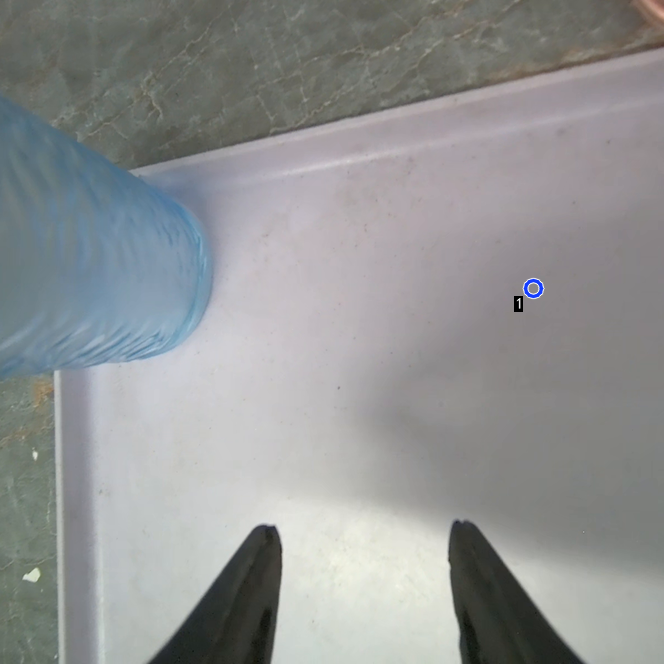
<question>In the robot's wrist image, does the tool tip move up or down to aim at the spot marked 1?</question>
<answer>up</answer>
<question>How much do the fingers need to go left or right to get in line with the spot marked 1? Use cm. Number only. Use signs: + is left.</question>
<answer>-5.8</answer>
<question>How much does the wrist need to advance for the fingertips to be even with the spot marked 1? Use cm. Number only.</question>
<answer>5.3</answer>
